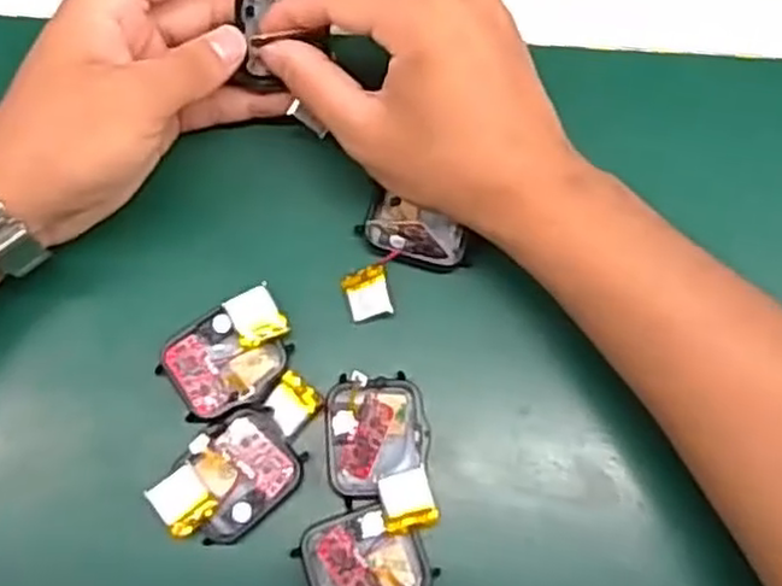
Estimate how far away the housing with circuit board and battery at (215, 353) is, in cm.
33.2
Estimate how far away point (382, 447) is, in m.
0.31
